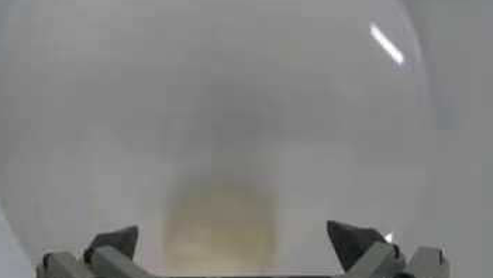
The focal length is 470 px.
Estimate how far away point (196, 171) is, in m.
0.334
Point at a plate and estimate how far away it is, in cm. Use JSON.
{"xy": [211, 43], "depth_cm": 33.0}
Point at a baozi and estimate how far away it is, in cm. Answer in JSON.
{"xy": [216, 229], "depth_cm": 33.8}
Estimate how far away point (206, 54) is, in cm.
33.0
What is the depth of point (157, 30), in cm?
32.0
